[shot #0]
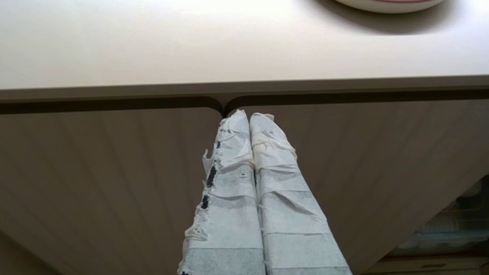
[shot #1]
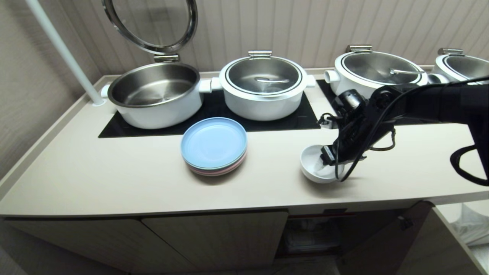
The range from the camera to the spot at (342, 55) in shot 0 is 15.1 inches.
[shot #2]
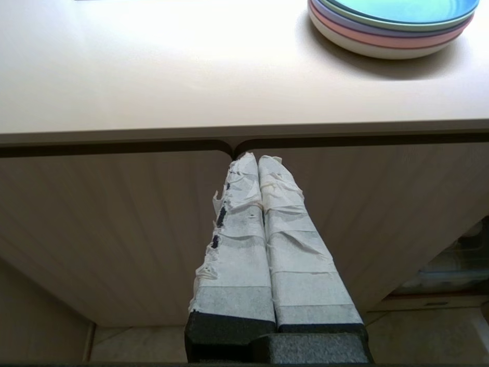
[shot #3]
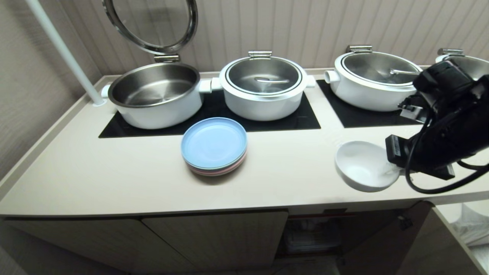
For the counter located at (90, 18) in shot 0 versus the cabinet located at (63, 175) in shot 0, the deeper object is the cabinet.
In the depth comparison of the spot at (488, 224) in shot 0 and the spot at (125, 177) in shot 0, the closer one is the spot at (125, 177) in shot 0.
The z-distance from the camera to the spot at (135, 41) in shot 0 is 15.0 inches.
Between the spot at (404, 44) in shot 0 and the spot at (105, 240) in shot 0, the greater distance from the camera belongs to the spot at (105, 240) in shot 0.
